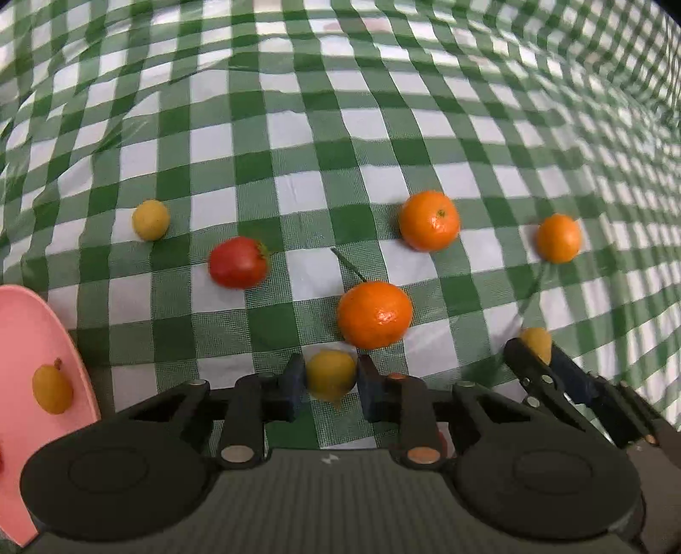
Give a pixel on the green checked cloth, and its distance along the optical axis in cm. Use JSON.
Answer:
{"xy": [298, 128], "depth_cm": 22.2}

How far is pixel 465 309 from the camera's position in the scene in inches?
7.71

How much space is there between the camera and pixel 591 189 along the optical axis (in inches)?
9.35

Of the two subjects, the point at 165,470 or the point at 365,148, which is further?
the point at 365,148

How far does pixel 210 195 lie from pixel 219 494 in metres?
0.197

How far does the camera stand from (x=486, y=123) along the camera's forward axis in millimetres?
252

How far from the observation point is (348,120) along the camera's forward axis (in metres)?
0.229

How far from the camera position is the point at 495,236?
0.708 ft

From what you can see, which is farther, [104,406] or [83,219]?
[83,219]

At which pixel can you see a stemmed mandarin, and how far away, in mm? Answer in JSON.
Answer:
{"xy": [375, 314], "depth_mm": 159}

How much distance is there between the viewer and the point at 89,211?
18.7 cm

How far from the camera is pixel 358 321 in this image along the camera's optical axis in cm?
16.1

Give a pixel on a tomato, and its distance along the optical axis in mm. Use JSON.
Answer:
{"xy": [238, 262], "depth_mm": 169}

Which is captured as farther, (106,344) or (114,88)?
(114,88)

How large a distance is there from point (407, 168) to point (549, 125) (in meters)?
0.221

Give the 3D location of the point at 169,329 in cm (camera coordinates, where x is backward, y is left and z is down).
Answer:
(-17.2, 9.8, 2.7)

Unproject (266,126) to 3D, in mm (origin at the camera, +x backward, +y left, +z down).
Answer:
(-220, 51, -123)

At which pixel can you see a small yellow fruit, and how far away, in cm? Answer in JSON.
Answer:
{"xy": [331, 379], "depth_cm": 13.1}

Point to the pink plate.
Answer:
(26, 324)

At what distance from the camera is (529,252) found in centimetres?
21.7

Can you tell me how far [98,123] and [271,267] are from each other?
0.754 feet

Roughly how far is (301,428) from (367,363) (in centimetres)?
6.5
